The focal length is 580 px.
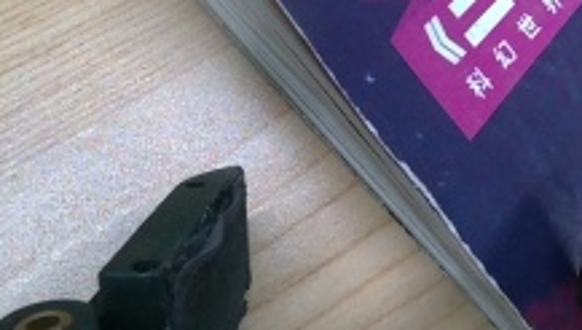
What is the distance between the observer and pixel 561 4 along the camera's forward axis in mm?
117

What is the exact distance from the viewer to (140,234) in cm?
7.4

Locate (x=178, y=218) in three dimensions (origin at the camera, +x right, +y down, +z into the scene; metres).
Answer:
(-0.014, 0.007, 0.077)

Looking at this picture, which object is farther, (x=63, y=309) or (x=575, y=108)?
(x=575, y=108)

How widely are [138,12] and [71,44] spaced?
0.015 meters

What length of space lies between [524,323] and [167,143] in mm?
73

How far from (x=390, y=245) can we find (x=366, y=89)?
31mm

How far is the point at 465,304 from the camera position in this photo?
0.106m

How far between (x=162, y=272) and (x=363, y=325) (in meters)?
0.051

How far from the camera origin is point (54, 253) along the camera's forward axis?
0.352 ft

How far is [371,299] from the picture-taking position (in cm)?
10.6

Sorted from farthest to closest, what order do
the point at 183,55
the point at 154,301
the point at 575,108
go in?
the point at 183,55 → the point at 575,108 → the point at 154,301

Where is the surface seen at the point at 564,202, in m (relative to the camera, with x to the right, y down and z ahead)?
(0.045, 0.006, 0.091)

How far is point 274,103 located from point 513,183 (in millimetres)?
50

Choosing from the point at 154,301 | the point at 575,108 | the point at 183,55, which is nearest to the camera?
the point at 154,301

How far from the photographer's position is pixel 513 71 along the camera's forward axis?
0.361 feet

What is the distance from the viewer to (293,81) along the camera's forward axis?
113 mm

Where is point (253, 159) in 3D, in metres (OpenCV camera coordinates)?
(-0.007, -0.001, 0.114)

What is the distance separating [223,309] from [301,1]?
0.159 feet

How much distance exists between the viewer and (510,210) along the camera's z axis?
0.302 feet

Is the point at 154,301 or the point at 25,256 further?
the point at 25,256

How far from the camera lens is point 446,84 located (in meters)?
0.102
